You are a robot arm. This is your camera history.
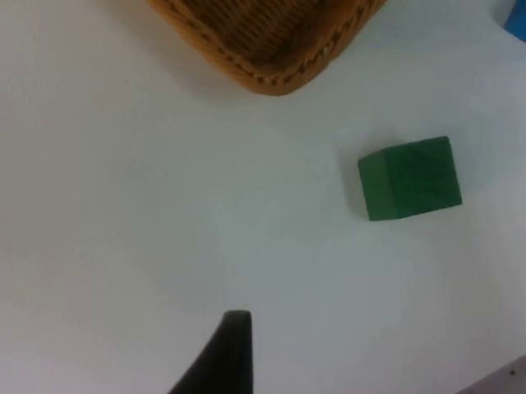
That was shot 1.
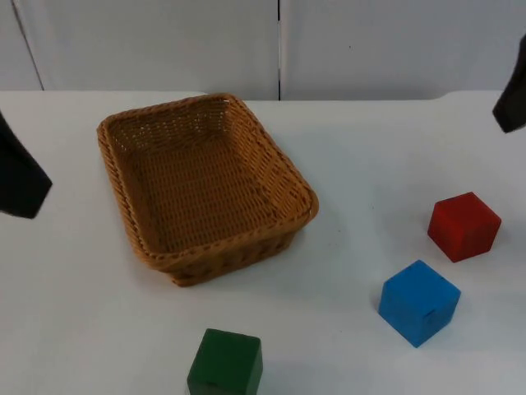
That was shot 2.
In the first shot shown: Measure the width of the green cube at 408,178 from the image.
roughly 6.6 centimeters
